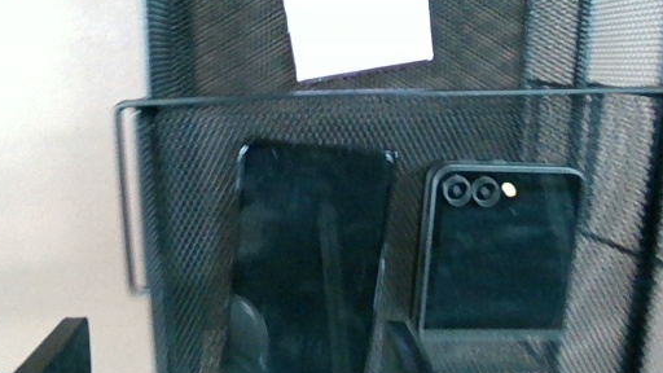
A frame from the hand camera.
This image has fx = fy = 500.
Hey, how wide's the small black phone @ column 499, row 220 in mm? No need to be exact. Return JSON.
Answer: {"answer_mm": 72}
